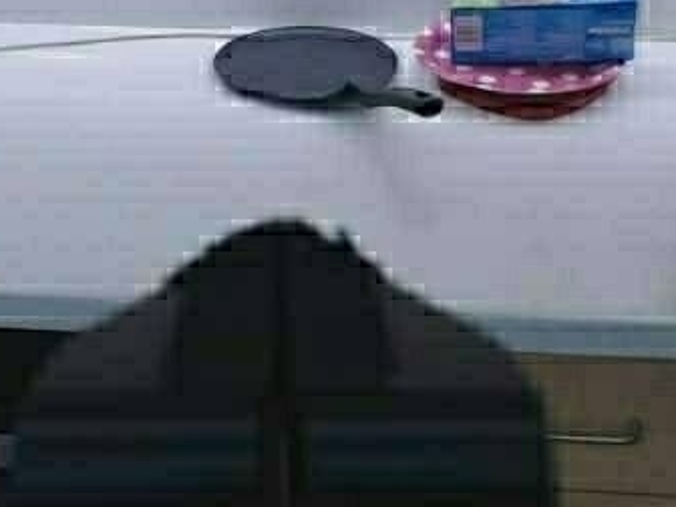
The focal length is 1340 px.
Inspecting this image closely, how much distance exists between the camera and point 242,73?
4.327 ft

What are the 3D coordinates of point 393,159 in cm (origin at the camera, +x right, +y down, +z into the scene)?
(4.9, -8.3, 117.3)

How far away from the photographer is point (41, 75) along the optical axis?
1.336 m

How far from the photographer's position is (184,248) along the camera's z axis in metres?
1.040

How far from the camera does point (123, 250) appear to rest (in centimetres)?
103.8

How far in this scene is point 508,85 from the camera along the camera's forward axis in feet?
4.178

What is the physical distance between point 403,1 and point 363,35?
0.062 metres

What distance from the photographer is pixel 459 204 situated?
110.4 centimetres

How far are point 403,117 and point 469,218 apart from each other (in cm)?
19.6

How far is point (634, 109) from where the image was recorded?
4.160ft

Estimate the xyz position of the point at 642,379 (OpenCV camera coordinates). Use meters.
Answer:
(0.226, 0.093, 1.000)

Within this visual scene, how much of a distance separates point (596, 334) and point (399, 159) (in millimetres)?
282

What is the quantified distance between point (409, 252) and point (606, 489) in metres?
0.244

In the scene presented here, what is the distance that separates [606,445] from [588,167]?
10.09 inches

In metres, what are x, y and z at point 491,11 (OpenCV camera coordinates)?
(0.150, -0.237, 1.295)

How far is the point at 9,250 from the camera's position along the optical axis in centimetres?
103.6

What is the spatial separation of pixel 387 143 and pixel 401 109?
0.259ft

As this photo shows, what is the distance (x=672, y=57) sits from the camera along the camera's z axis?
1382 mm
